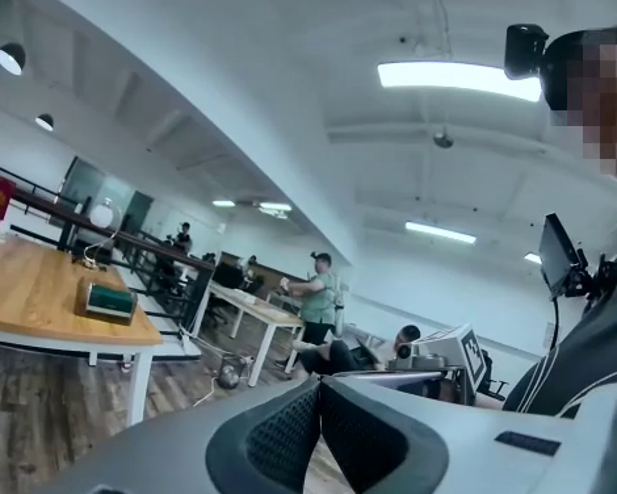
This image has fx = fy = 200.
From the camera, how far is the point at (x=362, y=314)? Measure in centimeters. 437.5 centimeters
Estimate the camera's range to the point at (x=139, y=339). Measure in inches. 20.2 inches
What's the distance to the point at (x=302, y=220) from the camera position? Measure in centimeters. 331.5 centimeters
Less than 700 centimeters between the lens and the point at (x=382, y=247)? yes
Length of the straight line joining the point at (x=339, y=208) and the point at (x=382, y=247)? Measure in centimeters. 166.6 centimeters
